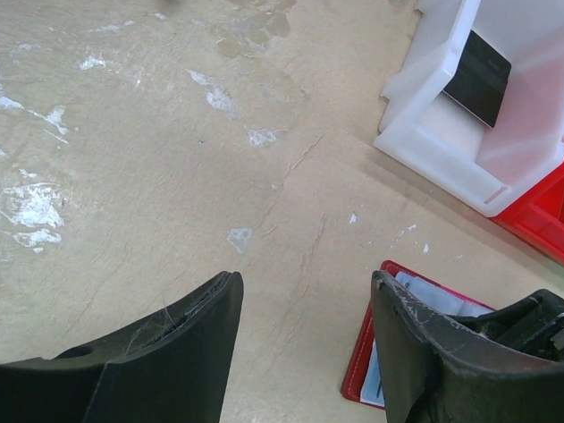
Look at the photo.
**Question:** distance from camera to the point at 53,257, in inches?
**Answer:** 8.7

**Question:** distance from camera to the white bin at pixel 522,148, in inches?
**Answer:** 10.9

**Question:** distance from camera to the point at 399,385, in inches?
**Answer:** 3.7

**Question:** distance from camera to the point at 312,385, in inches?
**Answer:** 10.3

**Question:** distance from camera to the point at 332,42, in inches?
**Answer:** 11.3

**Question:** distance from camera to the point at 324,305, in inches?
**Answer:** 10.6

